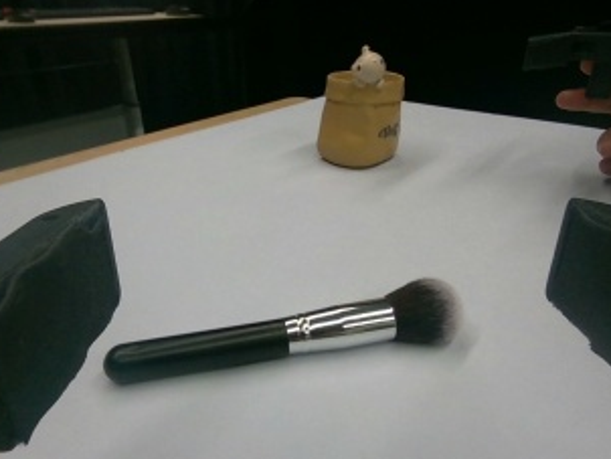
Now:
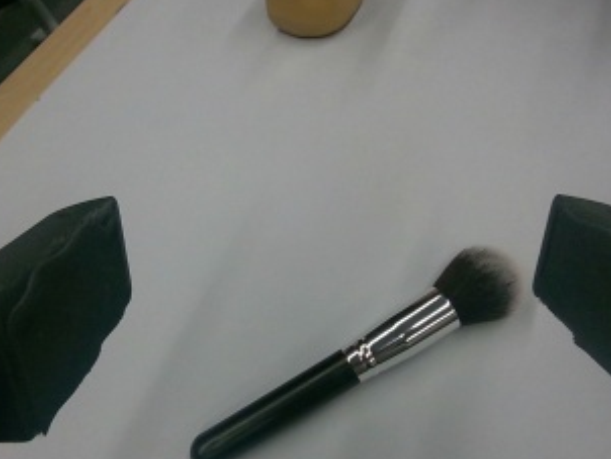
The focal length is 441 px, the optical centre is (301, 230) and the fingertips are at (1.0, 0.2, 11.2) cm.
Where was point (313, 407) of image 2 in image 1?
[237, 354]
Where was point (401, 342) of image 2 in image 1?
[338, 327]
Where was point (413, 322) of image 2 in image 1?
[355, 314]
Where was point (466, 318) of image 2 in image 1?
[403, 330]
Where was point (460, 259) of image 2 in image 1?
[415, 283]
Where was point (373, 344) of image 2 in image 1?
[313, 319]
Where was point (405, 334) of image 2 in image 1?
[344, 321]
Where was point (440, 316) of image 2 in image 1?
[380, 317]
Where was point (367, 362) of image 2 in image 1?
[301, 332]
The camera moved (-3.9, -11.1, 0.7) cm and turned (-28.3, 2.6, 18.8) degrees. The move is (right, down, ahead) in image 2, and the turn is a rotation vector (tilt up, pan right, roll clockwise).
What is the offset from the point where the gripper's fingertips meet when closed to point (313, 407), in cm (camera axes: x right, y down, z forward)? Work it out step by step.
Same point in image 1: (237, 354)
Lens distortion: small
Corrected for the turn = (237, 354) rotated by (28.3, -2.6, -18.8) degrees = (225, 153)
Disparity in y = 153 − 407 = -254 px
Pixels from centre = 153 − 230 = -77 px
Depth = (focal length × move down − pixels from centre × move ahead) ÷ disparity = (441 × (-11.1) − (-77) × 0.7) ÷ (-254) = (-4895.1 − (-53.9)) ÷ (-254) = -4841.2 ÷ (-254) = 19.1 cm
Right of the camera = (x − centre x) × depth ÷ focal length = (313 − 301) × 19.1 ÷ 441 = 0.5 cm
Down from the camera = (y − centre y) × depth ÷ focal length = (407 − 230) × 19.1 ÷ 441 = 7.7 cm
From the fingertips = (right, down, depth) − fingertips = (0.5, 7.7, 19.1) − (1.0, 0.2, 11.2) = (-0.5, 7.5, 7.9) cm
Would the fingertips close on that exact spot? no
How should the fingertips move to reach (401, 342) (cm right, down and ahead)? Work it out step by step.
Same point in image 1: (338, 327)
Lens distortion: small
Corrected for the turn = (338, 327) rotated by (28.3, -2.6, -18.8) degrees = (312, 94)
Disparity in y = 94 − 342 = -248 px
Pixels from centre = 94 − 230 = -136 px
Depth = (focal length × move down − pixels from centre × move ahead) ÷ disparity = (441 × (-11.1) − (-136) × 0.7) ÷ (-248) = (-4895.1 − (-95.2)) ÷ (-248) = -4799.9 ÷ (-248) = 19.4 cm
Right of the camera = (x − centre x) × depth ÷ focal length = (401 − 301) × 19.4 ÷ 441 = 4.4 cm
Down from the camera = (y − centre y) × depth ÷ focal length = (342 − 230) × 19.4 ÷ 441 = 4.9 cm
From the fingertips = (right, down, depth) − fingertips = (4.4, 4.9, 19.4) − (1.0, 0.2, 11.2) = (3.4, 4.7, 8.2) cm
Would the fingertips close on that exact spot? no
